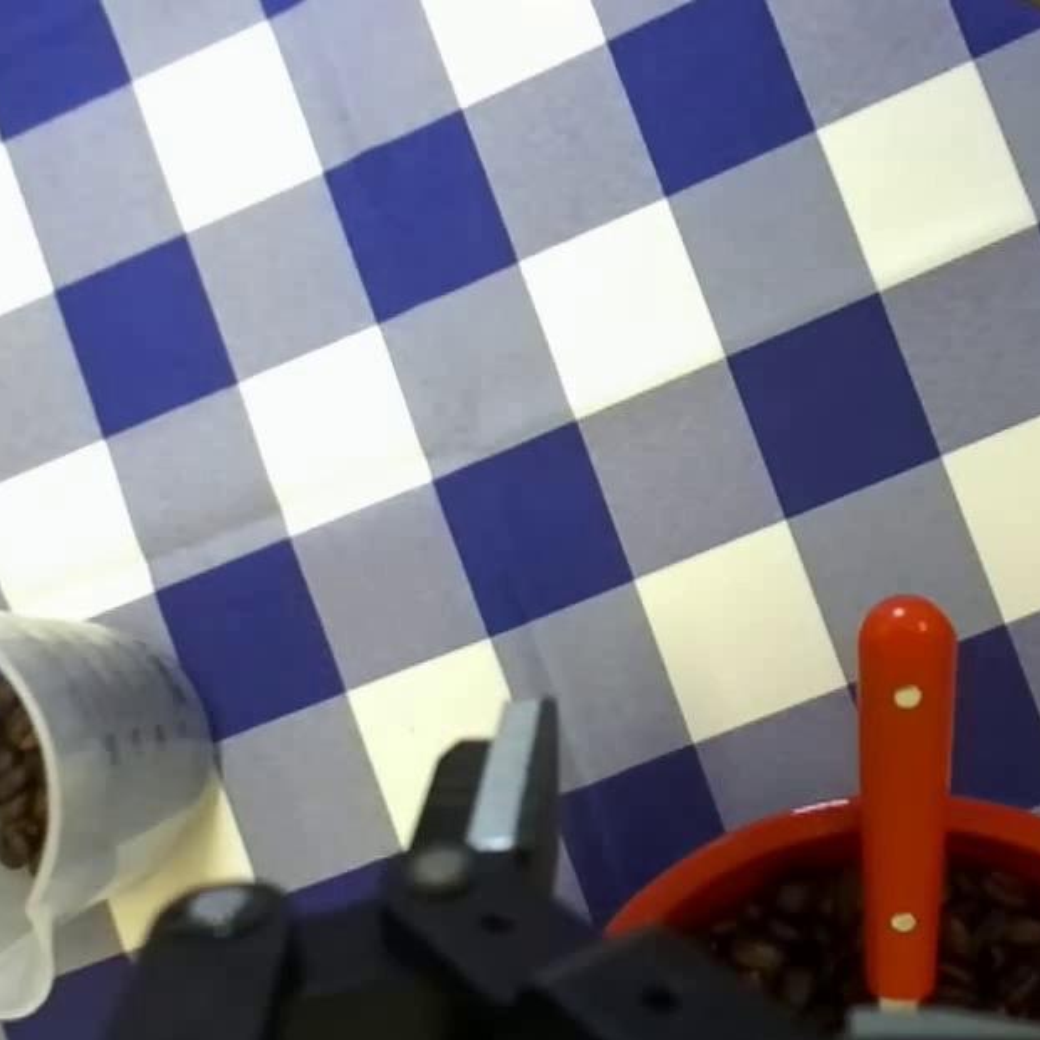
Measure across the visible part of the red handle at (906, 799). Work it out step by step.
Real size ≈ 1.7 cm
Opposite edges: (861, 799), (948, 799)
Apparent size = 948 − 861 = 87 px
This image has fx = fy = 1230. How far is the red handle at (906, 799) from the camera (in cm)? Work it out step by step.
Depth = focal length × real size / apparent size = 1230 × 1.7 / 87 = 24.0 cm
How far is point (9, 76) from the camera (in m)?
0.338
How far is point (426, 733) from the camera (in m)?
0.322
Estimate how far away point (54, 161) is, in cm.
33.6
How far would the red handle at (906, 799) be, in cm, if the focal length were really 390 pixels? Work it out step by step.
Depth = focal length × real size / apparent size = 390 × 1.7 / 87 = 7.6 cm
